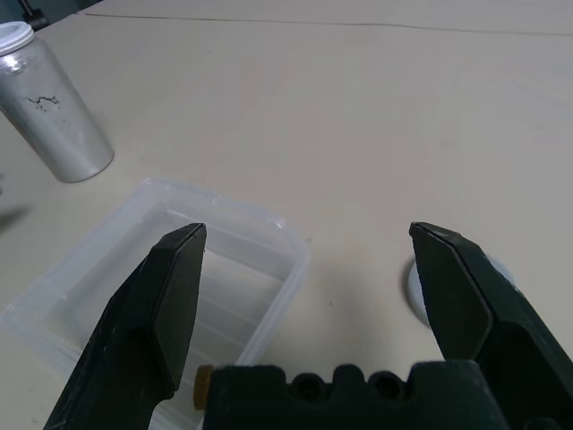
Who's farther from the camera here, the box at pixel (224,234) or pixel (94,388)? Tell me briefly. That's the box at pixel (224,234).
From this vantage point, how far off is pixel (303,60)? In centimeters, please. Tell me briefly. 39.4 cm, roughly.
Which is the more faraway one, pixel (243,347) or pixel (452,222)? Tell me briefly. Pixel (452,222) is further.
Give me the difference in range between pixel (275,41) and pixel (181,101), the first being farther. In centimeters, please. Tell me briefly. Close to 6.9 cm.
